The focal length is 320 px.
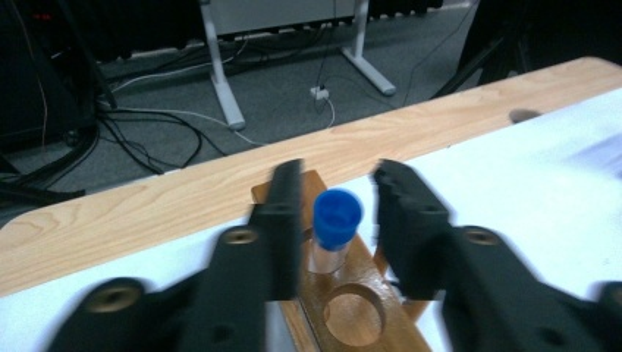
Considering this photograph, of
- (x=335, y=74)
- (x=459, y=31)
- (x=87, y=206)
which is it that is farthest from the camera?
(x=459, y=31)

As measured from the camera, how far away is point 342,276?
108mm

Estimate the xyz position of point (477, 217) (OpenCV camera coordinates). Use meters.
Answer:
(0.134, 0.033, 0.255)

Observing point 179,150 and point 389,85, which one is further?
point 389,85

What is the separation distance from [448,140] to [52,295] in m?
0.375

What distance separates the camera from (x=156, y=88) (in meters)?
1.574

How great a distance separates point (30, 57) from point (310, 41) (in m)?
1.398

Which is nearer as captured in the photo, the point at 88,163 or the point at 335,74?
the point at 88,163

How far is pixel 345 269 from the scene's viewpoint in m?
0.111

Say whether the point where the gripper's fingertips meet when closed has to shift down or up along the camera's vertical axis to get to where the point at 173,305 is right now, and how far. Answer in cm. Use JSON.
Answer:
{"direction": "down", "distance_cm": 1.9}

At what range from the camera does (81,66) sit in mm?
1224

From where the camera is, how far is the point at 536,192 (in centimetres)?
27.6

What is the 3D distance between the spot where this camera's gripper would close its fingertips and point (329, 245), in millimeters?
25

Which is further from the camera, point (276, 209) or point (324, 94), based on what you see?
point (324, 94)

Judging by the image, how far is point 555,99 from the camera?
420 mm

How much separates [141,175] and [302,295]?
121.5 cm

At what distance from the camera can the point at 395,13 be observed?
2.218 metres

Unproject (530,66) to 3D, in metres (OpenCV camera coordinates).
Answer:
(0.900, -0.452, 1.297)

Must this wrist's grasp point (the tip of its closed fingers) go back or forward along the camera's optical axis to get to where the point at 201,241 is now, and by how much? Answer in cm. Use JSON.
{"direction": "forward", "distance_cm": 12.4}

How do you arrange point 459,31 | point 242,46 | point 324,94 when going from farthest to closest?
point 459,31 > point 242,46 > point 324,94

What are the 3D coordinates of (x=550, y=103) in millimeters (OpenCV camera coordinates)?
(313, -96, 412)

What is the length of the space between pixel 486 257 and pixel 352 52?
181.3cm

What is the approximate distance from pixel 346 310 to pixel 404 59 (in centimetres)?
191.4

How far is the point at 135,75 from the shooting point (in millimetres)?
1646

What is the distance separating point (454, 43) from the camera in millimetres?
1973

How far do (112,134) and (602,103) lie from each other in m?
1.505

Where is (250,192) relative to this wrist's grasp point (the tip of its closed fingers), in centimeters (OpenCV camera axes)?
(-6.6, 0.8, 18.2)
